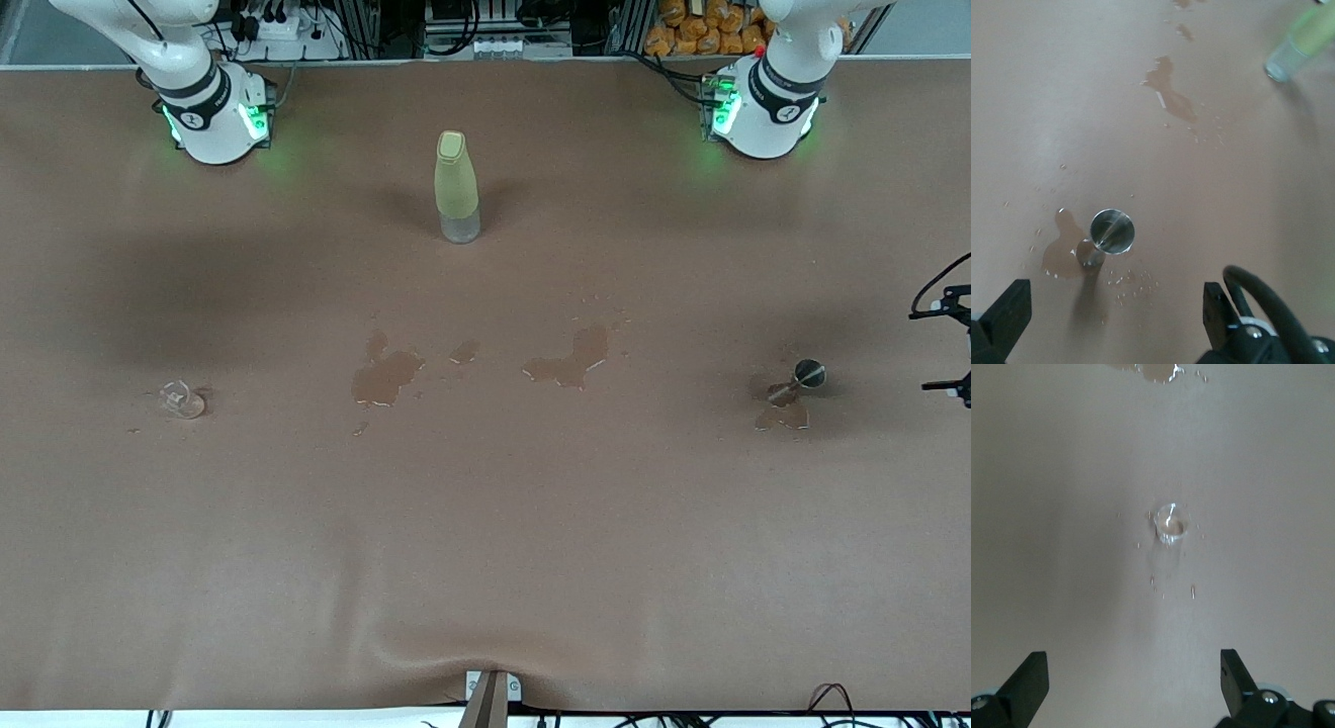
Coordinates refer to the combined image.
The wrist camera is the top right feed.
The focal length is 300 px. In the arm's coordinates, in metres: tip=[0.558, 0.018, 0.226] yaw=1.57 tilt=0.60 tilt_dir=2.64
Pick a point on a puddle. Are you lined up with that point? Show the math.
Puddle: at (1061, 250)
Going straight down, the gripper lands at: (1071, 309)
Gap right in the picture: about -0.017 m
Gap up in the picture: about 0.074 m
Picture right, in the arm's axes = (cos(yaw), sin(yaw)) = (cos(1.57), sin(1.57)) = (0.001, 1.000)
Picture up, in the arm's axes = (-sin(yaw), cos(yaw)) = (-1.000, 0.001)
Move = gap right * picture right + gap up * picture up = -0.017 * (0.001, 1.000) + 0.074 * (-1.000, 0.001) = (-0.074, -0.017) m
New position = tip + move = (0.558, 0.018) + (-0.074, -0.017) = (0.484, 0.001) m
Distance to move = sqrt((-0.074)^2 + (-0.017)^2) = 0.076 m
Lined up (within 0.02 m)? 0.076 >= 0.02, so no
